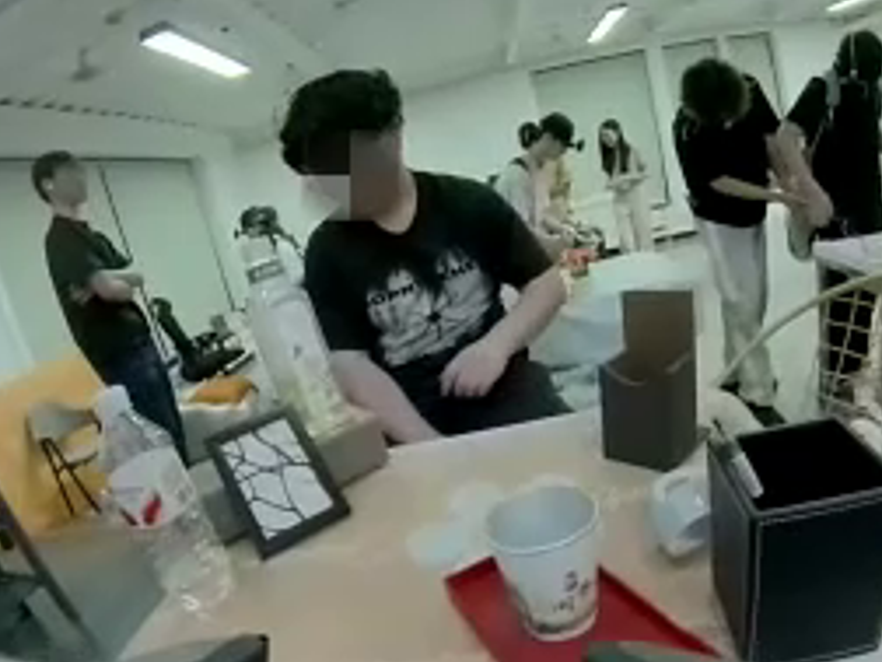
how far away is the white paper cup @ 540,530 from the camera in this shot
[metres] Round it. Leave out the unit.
0.35

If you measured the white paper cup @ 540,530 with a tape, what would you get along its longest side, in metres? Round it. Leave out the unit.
0.10

